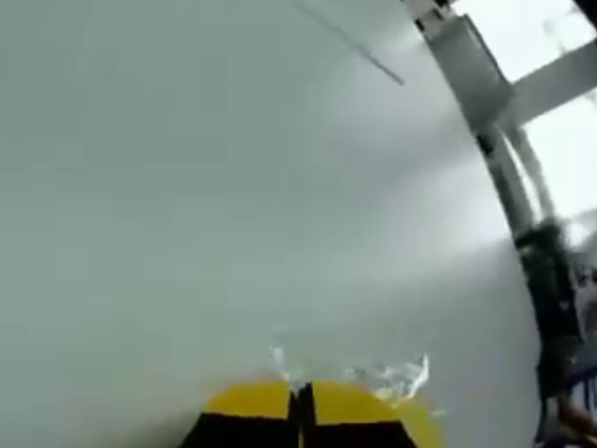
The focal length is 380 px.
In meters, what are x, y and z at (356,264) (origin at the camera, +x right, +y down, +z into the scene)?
(0.035, 0.025, 0.229)

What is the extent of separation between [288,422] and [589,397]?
3.83 meters

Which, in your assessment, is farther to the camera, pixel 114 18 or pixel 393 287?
pixel 393 287

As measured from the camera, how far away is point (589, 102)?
11.027 feet

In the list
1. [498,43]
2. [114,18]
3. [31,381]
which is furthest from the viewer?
[498,43]

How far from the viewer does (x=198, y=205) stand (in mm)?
155

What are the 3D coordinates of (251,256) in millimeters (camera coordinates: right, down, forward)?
(-21, 15, 167)

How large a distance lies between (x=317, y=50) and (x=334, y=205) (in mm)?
161

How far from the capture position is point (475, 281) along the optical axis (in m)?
0.41

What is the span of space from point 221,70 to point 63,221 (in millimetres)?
131

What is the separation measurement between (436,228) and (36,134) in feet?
1.14

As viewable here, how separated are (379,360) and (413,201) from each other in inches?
6.92

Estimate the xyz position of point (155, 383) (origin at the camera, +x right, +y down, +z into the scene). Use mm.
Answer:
(-48, 54, 112)

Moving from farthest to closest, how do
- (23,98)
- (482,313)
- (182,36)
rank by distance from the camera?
(482,313) > (182,36) > (23,98)

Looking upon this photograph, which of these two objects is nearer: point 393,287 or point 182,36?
point 182,36

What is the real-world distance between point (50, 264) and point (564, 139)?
4874 millimetres

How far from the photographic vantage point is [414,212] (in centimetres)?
33.3

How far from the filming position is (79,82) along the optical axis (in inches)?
5.00

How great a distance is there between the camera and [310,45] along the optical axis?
0.30m

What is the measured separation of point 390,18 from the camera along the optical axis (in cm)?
66.3

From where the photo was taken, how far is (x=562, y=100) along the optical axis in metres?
3.59

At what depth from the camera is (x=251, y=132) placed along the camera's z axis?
0.20 metres

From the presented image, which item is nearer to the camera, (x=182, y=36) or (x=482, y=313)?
(x=182, y=36)
